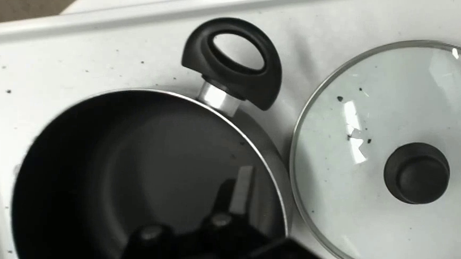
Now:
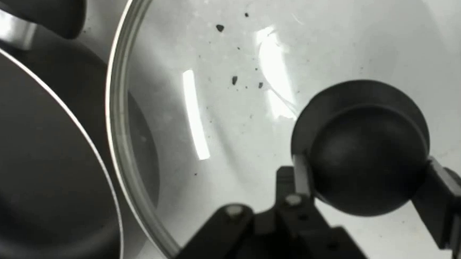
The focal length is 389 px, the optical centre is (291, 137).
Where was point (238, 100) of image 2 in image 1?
[351, 151]
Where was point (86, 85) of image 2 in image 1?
[260, 140]
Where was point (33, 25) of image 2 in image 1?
[240, 102]
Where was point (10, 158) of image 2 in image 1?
[172, 195]
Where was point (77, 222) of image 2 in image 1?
hidden
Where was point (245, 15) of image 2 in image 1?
[360, 87]
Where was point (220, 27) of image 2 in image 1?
[340, 97]
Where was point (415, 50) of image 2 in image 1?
out of view
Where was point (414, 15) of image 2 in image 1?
out of view
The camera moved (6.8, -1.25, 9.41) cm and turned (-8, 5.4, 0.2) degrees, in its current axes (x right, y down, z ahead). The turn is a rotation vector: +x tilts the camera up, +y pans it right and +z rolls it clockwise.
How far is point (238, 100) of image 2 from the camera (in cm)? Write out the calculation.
In image 1: (351, 151)
Lens distortion: small
With the camera's turn undone = (351, 151) rotated by (8, -5.4, -0.2) degrees = (314, 96)
Disparity in x = 314 - 238 = 76 px
Pixels from centre = 314 - 291 = 23 px
Depth = (focal length · move right - pixels from centre · move ahead) / disparity = (389 · 6.8 - 23 · 9.41) / 76 = (2645.2 - 216.43) / 76 = 2428.77 / 76 = 32.0 cm
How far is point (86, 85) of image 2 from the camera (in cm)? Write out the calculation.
In image 1: (260, 140)
Lens distortion: small
With the camera's turn undone = (260, 140) rotated by (8, -5.4, -0.2) degrees = (222, 85)
Disparity in x = 222 - 86 = 136 px
Pixels from centre = 222 - 291 = -69 px
Depth = (focal length · move right - pixels from centre · move ahead) / disparity = (389 · 6.8 - (-69) · 9.41) / 136 = (2645.2 - (-649.29)) / 136 = 3294.49 / 136 = 24.2 cm
